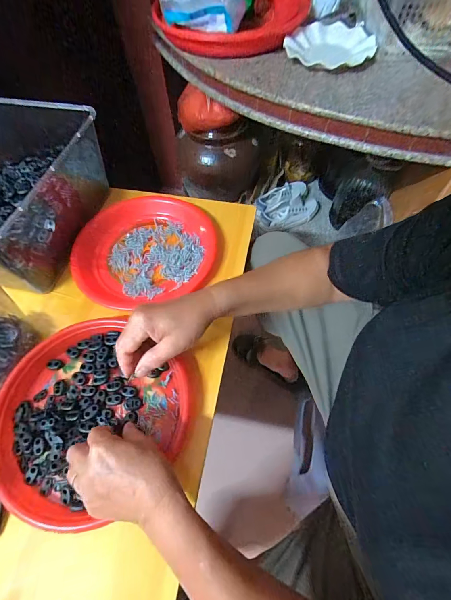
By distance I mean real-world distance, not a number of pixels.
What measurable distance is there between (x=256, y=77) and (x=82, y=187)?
423 mm

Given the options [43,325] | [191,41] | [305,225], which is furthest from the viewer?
[305,225]

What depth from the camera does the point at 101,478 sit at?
11.13 inches

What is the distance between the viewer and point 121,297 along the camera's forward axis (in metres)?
0.463

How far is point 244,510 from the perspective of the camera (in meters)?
0.731

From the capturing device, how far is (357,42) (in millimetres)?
670

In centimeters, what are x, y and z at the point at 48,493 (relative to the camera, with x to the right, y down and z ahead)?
(-20.3, 22.3, 34.6)

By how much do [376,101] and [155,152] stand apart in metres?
0.717

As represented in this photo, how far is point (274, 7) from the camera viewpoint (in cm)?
74.2

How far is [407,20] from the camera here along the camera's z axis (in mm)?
573

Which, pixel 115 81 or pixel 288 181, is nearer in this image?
pixel 115 81

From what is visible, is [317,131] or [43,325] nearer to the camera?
[43,325]

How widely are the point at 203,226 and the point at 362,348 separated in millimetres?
328

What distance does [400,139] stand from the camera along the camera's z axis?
0.543 m

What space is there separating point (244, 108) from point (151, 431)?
66.1 centimetres

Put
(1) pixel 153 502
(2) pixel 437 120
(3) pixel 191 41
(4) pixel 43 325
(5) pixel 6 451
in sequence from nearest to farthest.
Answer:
1. (1) pixel 153 502
2. (5) pixel 6 451
3. (4) pixel 43 325
4. (2) pixel 437 120
5. (3) pixel 191 41

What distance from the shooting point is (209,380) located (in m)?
0.416

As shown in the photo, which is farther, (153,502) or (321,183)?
(321,183)

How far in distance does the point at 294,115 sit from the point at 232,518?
2.952 ft

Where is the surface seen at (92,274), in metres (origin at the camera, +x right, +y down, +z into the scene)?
(-0.208, -0.039, 0.471)

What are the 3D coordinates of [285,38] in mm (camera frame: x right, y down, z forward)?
(127, -560, 645)

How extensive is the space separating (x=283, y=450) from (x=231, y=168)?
2.902ft

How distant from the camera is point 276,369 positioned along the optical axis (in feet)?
2.626
